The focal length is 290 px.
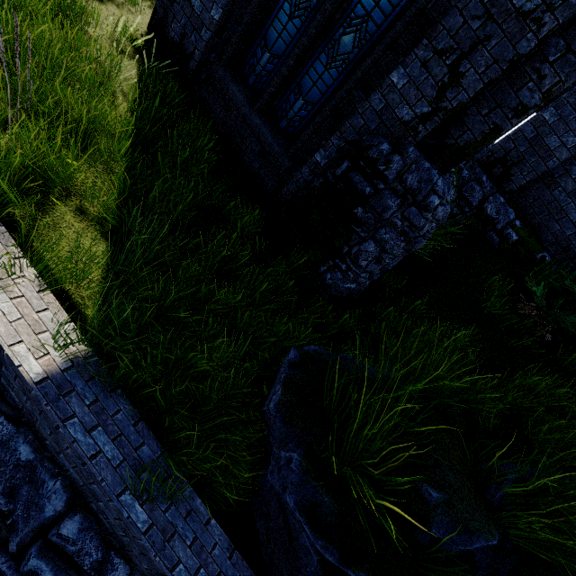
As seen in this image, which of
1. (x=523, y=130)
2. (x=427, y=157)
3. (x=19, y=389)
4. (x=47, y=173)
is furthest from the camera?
(x=523, y=130)

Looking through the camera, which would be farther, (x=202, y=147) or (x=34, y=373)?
(x=202, y=147)

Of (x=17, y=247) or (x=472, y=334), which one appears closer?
(x=17, y=247)

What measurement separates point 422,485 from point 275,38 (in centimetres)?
646

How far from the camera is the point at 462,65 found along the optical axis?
3.60 metres

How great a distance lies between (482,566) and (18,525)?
4390 mm

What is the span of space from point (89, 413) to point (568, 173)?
8.67 metres

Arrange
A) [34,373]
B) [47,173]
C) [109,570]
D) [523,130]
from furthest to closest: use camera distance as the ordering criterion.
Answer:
1. [523,130]
2. [47,173]
3. [109,570]
4. [34,373]

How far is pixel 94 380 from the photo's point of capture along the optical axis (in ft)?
8.57

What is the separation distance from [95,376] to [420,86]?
5.09m

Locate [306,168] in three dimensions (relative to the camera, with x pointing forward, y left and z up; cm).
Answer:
(505, -32, 209)

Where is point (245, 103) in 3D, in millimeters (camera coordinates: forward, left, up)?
(5262, 781, 3363)

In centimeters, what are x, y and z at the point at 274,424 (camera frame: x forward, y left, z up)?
(241, 12, -114)

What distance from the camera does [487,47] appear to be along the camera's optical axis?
343 cm

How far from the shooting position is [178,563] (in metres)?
2.39

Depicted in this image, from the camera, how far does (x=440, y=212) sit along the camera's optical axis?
14.0 feet

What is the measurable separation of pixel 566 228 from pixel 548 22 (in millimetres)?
4494

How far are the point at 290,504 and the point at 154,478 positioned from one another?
116 cm

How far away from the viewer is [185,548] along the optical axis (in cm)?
247

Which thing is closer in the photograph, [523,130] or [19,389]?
[19,389]

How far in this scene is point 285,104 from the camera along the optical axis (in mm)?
5156

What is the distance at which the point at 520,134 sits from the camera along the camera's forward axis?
573cm

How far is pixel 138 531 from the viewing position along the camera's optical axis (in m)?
2.32
